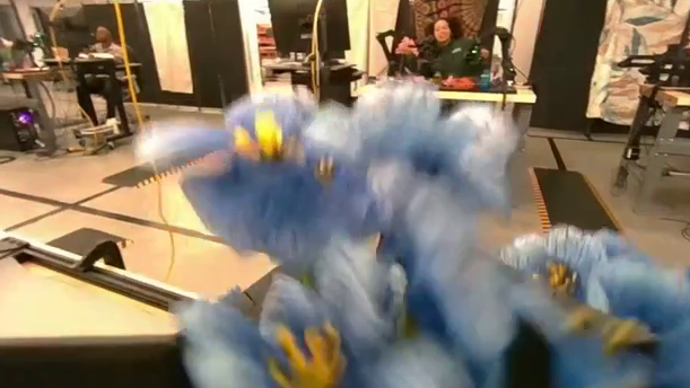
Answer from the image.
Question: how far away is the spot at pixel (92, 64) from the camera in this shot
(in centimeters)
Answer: 444.5

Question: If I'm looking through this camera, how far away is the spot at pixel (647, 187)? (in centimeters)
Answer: 300.8

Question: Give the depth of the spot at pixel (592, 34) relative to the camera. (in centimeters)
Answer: 394.1

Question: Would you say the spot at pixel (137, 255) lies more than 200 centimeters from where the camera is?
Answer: Yes

